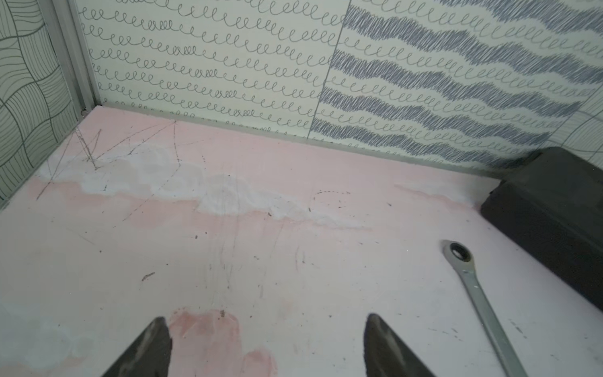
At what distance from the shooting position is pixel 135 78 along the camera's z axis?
404 mm

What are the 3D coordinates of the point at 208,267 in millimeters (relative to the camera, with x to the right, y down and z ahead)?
(-101, 79, 281)

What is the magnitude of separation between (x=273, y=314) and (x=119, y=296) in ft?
0.488

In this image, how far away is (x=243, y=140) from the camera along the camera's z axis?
1.422 ft

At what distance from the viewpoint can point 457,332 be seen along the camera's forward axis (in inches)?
12.40

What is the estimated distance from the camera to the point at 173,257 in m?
0.277

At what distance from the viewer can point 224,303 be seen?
264mm

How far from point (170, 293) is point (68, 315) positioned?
8.6 cm

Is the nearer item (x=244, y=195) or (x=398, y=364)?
(x=398, y=364)

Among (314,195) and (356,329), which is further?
(314,195)

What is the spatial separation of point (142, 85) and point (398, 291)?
1.531 ft

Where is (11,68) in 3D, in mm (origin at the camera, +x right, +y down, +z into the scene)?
(-356, -138, 280)

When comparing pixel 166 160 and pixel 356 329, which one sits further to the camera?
pixel 166 160

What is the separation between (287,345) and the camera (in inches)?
10.13

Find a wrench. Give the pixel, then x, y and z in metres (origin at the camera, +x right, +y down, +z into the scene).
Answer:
[478,299], at (0.197, 0.117, 0.342)

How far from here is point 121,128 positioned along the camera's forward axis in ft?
1.212

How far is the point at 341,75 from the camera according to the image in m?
0.432

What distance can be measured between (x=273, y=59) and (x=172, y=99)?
0.185 meters
